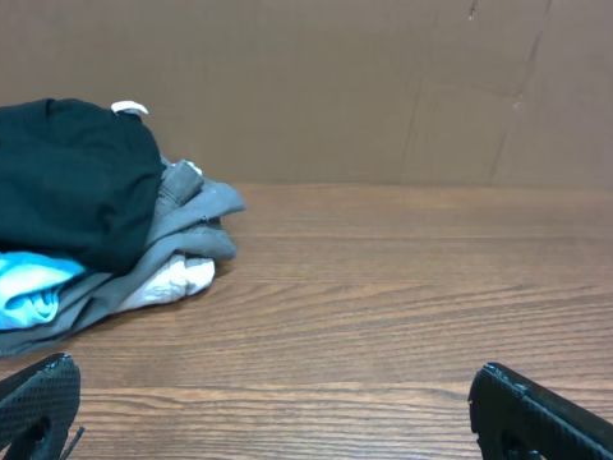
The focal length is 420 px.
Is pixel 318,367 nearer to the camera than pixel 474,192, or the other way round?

pixel 318,367

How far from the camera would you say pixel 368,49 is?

53.3cm

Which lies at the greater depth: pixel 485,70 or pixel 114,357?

pixel 485,70

